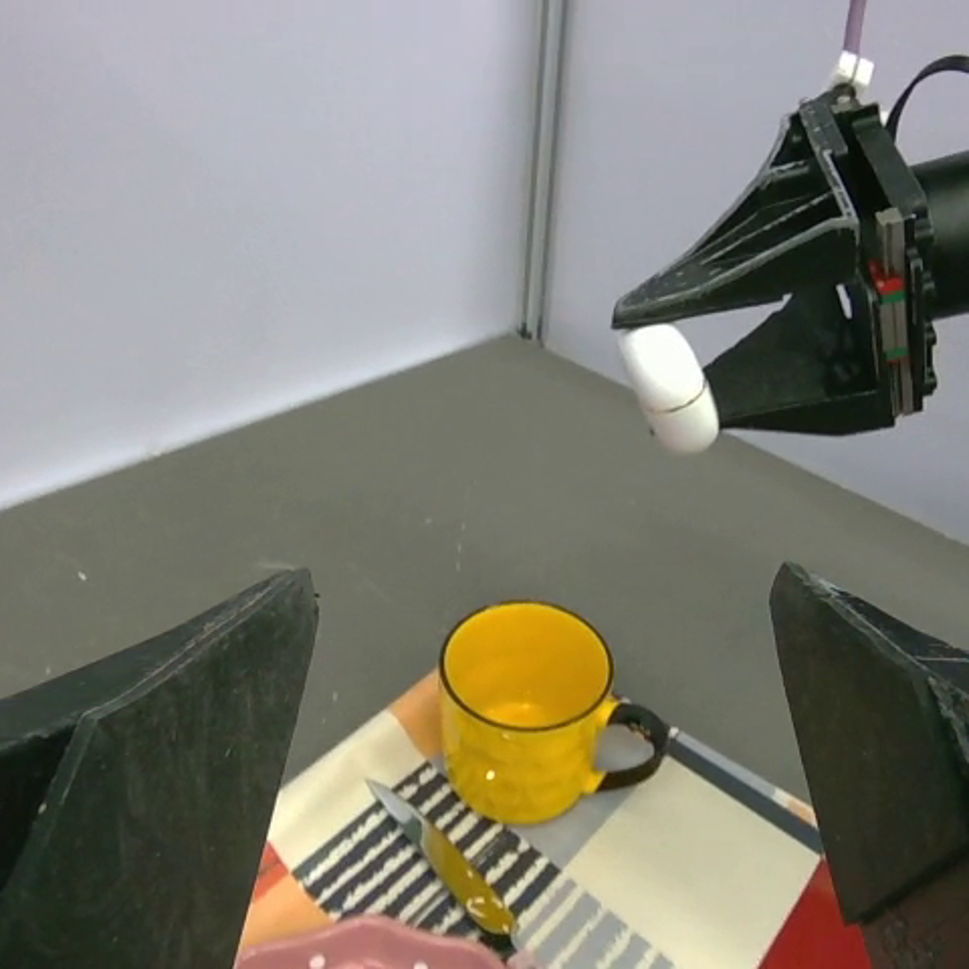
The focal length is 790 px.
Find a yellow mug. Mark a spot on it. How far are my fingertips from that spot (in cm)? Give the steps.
Where the fingertips would meet: pixel (540, 587), depth ≈ 14.9 cm
Yellow mug: pixel (527, 671), depth ≈ 45.3 cm
Forward = object depth - fingertip depth = 45.3 - 14.9 = 30.4 cm
Right of the fingertips ≈ -0.5 cm
Down from the fingertips ≈ 8.7 cm
Total distance = √(forward² + right² + down²) = √(30.4² + (-0.5)² + 8.7²) = 31.6 cm
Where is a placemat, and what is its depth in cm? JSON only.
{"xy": [693, 869], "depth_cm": 40.2}
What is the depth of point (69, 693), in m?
0.09
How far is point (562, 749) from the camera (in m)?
0.38
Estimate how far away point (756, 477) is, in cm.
73.4
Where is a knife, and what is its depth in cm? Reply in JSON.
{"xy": [473, 893], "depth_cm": 38.0}
